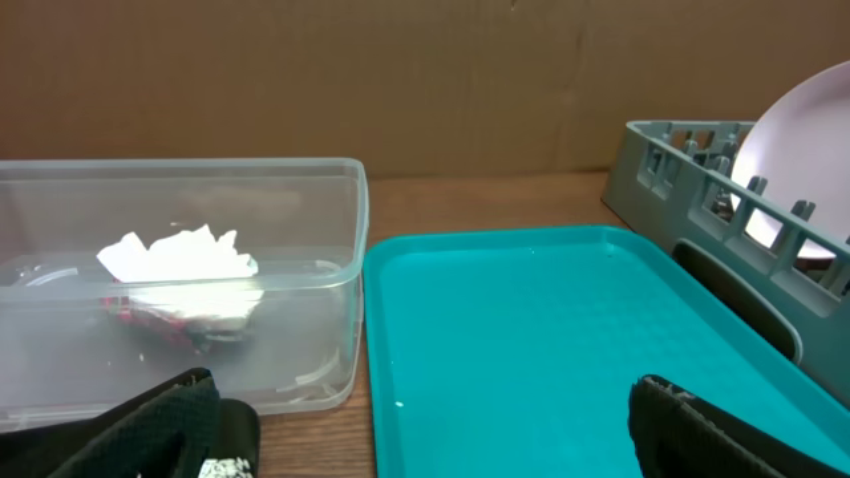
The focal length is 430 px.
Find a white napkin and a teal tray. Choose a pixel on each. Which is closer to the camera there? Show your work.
White napkin: pixel (187, 256), depth ~ 32.6 cm
Teal tray: pixel (523, 319), depth ~ 36.3 cm
Comparison: 32.6 < 36.3
Answer: white napkin
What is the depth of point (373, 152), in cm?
59.5
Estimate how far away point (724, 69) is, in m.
0.613
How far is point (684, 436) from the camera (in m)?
0.077
